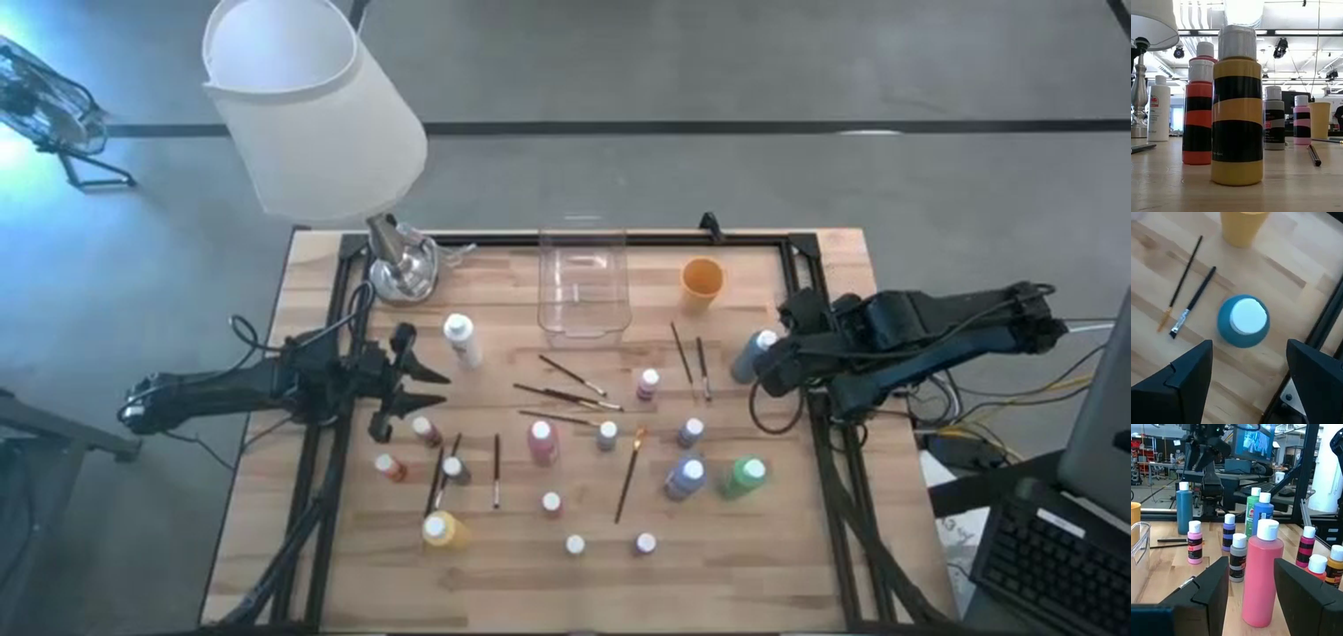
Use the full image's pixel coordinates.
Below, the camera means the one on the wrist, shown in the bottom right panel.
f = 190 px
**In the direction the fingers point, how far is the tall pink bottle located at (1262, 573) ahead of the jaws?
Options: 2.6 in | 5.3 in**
5.3 in

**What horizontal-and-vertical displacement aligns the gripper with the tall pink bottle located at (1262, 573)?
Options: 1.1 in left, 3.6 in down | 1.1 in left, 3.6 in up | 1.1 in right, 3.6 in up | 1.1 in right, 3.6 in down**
1.1 in right, 3.6 in down

